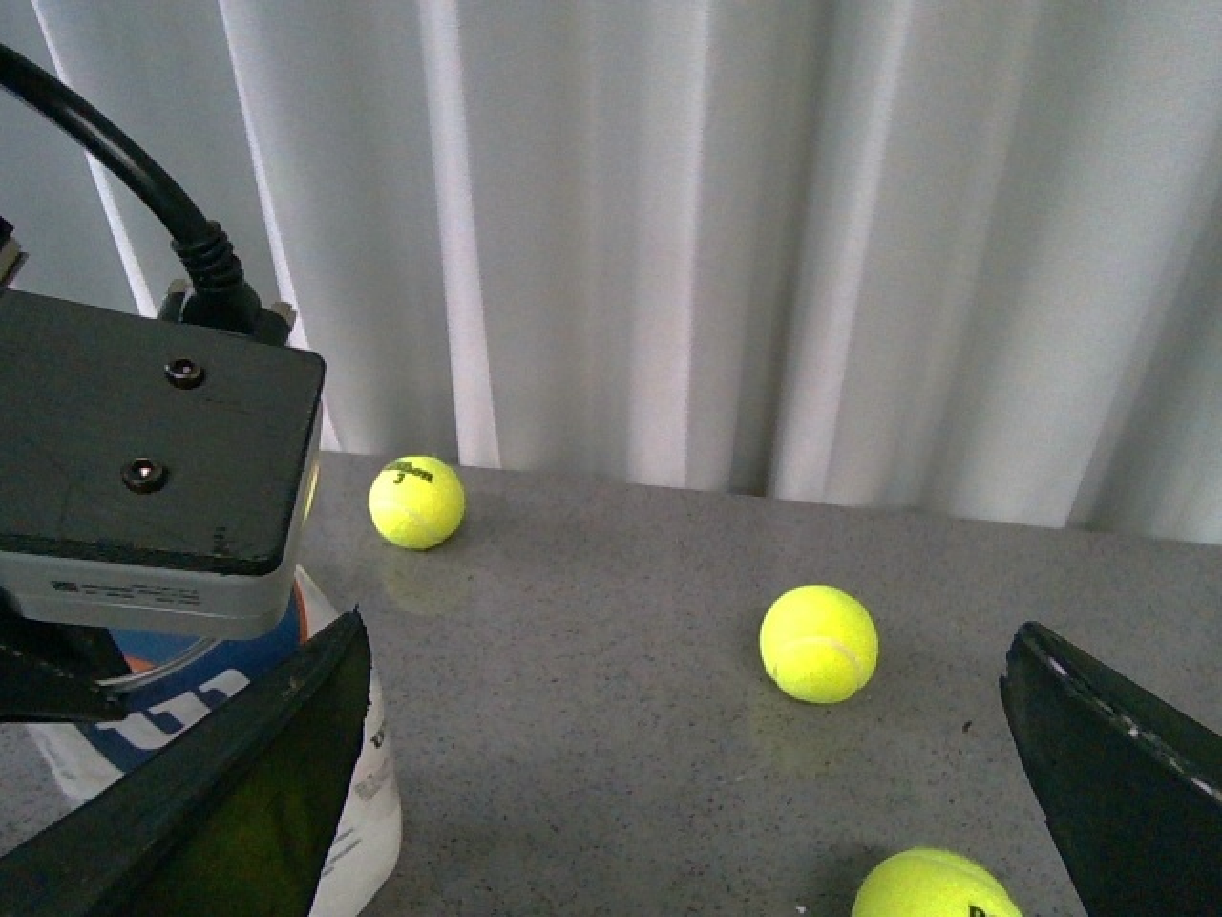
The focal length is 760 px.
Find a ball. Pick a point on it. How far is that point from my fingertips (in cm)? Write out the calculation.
Where the fingertips would meet: pixel (671, 638), depth ≈ 10.0 cm
Ball: pixel (816, 631), depth ≈ 42.7 cm
Forward = object depth − fingertip depth = 42.7 − 10.0 = 32.7 cm
Right of the fingertips ≈ 10.7 cm
Down from the fingertips ≈ 7.0 cm
Straight-line distance = √(forward² + right² + down²) = √(32.7² + 10.7² + 7.0²) = 35.1 cm
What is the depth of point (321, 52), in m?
0.520
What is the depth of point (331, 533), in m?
0.596
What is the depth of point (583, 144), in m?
0.550
